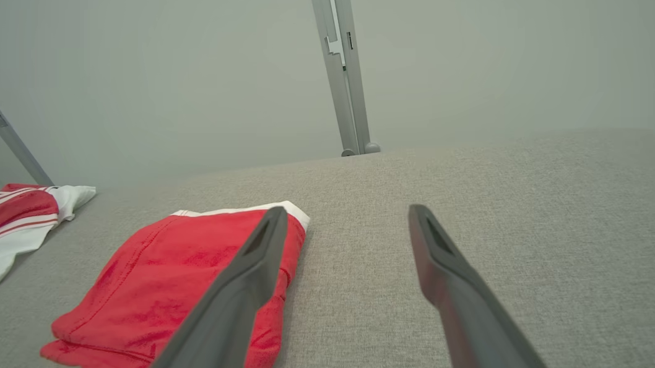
The camera sees point column 184, row 288 at a depth of 22 centimeters.
Point column 66, row 119 lies at roughly 79 centimeters from the camera.
For point column 180, row 286 versus point column 468, row 4, closer to the camera is point column 180, row 286.
Along the camera's viewing axis, point column 481, row 57 is 57 centimeters out.
Judging by eye, point column 650, row 228 is 23 centimeters from the camera.
A straight line from point column 650, row 228 to point column 468, row 4 would be 47 centimeters long.
Taking depth into account, point column 180, row 286 and point column 113, row 44 are 70 centimeters apart.
Taking depth into account, point column 184, row 288 and point column 66, row 119 are 85 centimeters apart.
